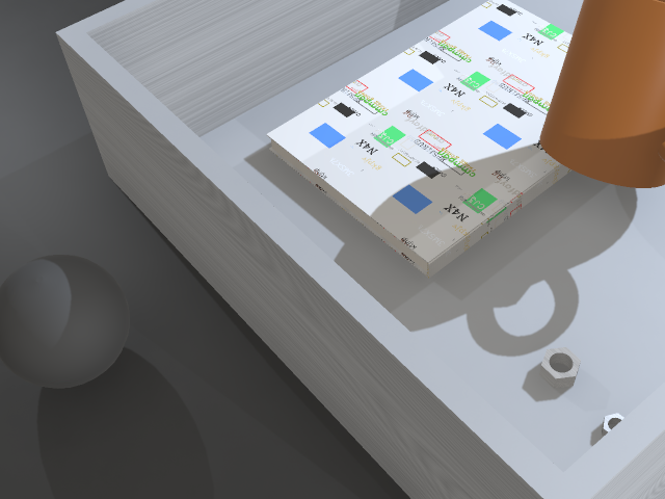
(1) From the nut located at (559, 376), how far is the mug located at (642, 88)? Report lengths in millimeters. Leave out the unit.
Solution: 168
(2) Tell me the distance between the camera and pixel (490, 340). Report lengths in millimeters. Leave out the unit.
Solution: 507
(3) How far is pixel (401, 3) away from the book located at (439, 134)? Report lengths in millimeters. Leave out the unit.
Solution: 147
(4) What is the distance between the camera and the book located at (439, 134)? Report lengths in millimeters. Leave out the unit.
Solution: 601
